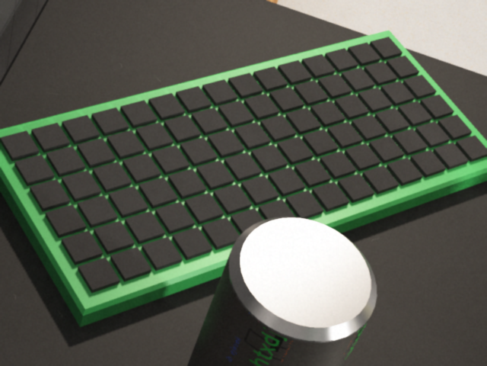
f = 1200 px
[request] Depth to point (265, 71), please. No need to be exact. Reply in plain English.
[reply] 29in, roughly.
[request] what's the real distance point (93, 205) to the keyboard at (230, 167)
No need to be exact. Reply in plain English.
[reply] The distance is about 3in.
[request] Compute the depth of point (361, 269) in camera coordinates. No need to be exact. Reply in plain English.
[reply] Roughly 20in from the viewpoint.
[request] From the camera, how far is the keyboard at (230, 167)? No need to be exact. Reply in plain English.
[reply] Close to 27in.
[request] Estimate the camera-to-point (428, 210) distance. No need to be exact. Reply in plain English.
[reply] I'd say 29in.
